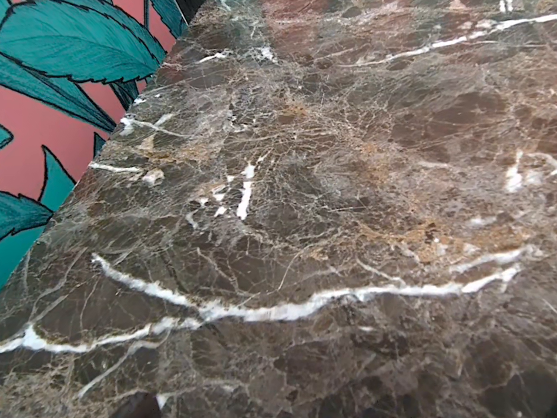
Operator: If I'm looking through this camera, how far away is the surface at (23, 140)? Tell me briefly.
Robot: 32.4 centimeters.
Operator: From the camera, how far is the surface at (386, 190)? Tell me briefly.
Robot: Its depth is about 20.8 centimeters.
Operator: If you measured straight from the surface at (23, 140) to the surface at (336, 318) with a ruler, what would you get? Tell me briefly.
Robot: Best guess: 27.0 centimeters.
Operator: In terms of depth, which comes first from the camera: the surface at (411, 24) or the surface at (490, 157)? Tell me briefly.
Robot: The surface at (490, 157) is in front.
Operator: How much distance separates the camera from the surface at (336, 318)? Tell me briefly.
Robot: About 17.8 centimeters.
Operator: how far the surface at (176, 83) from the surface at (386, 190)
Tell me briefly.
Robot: I get 20.9 centimeters.
